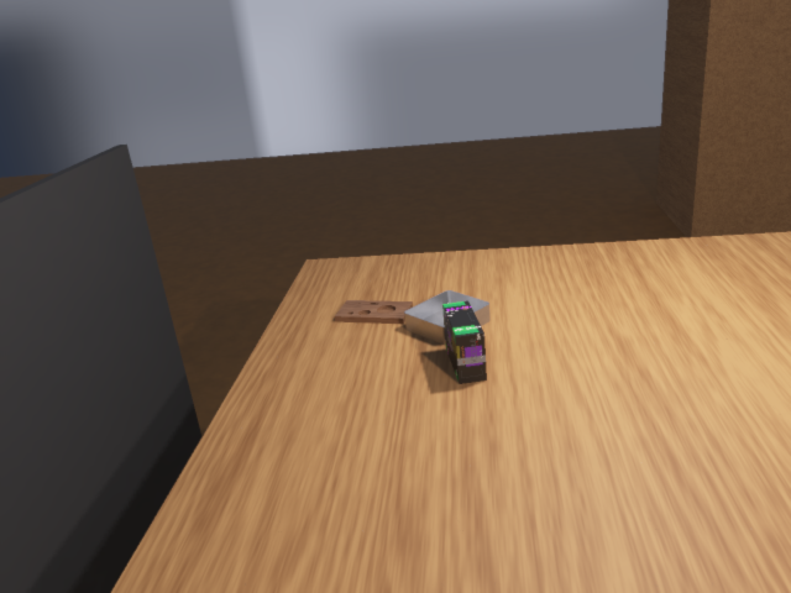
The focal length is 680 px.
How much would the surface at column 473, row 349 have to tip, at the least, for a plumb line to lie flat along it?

approx. 0 deg

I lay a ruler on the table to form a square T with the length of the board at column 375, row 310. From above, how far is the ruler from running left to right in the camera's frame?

approx. 72 deg

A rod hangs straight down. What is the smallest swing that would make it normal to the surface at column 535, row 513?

approx. 0 deg

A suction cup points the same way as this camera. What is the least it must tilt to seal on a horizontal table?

approx. 66 deg

